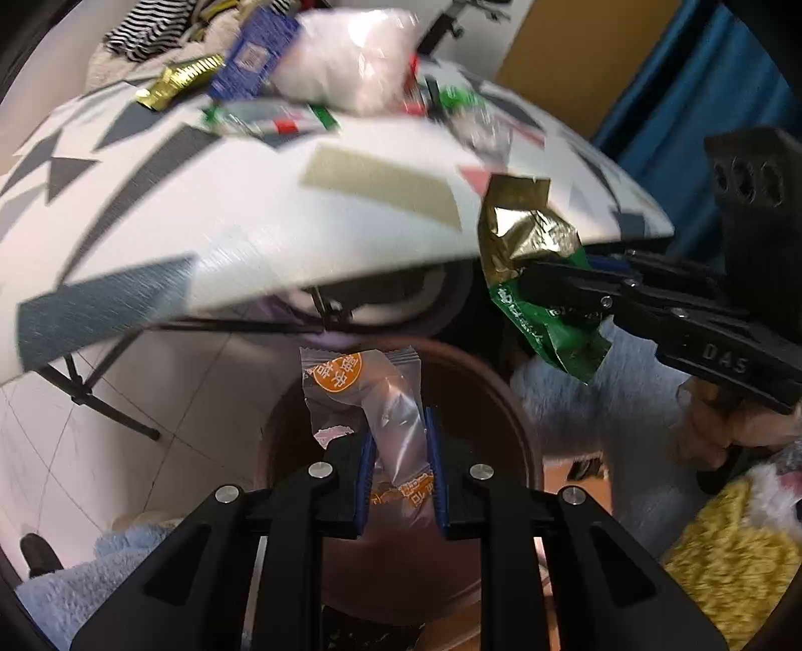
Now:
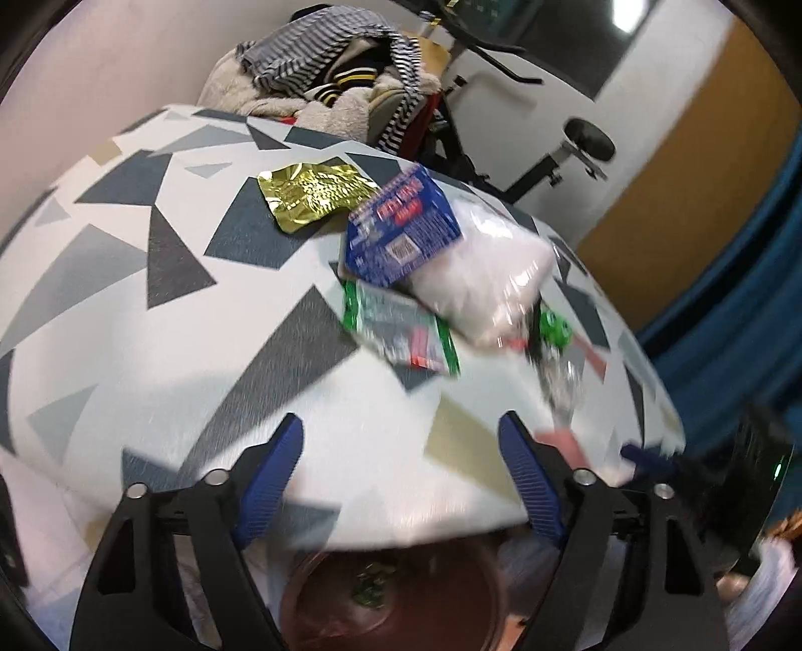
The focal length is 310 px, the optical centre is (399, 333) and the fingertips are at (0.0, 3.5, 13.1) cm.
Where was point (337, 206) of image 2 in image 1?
[201, 73]
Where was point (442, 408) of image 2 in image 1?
[320, 151]
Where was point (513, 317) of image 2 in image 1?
[385, 72]
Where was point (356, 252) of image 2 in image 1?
[215, 83]
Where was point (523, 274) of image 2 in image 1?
[378, 34]
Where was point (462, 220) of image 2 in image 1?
[310, 22]
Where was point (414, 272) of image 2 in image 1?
[273, 75]
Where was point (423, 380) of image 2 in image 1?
[294, 138]
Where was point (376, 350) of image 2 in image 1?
[241, 133]
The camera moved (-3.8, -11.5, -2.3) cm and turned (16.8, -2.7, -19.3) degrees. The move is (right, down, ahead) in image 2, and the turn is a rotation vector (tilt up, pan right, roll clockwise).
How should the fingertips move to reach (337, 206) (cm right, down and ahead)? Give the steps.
In image 1: (201, 73)
Lens distortion: too large to triangulate
Depth ~ 27.4 cm
Right of the camera ~ -5.9 cm
Down from the camera ~ -12.2 cm
Offset = (right, down, depth) - fingertips = (-5.9, -12.2, 27.4) - (0.0, 3.5, 13.1) = (-5.9, -15.7, 14.3) cm
Is that point where the fingertips would close? no
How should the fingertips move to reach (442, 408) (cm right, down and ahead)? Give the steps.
In image 1: (320, 151)
Lens distortion: too large to triangulate
Depth ~ 20.4 cm
Right of the camera ~ 3.0 cm
Down from the camera ~ 5.1 cm
Offset = (right, down, depth) - fingertips = (3.0, 5.1, 20.4) - (0.0, 3.5, 13.1) = (3.0, 1.6, 7.3) cm
Is that point where the fingertips would close? no
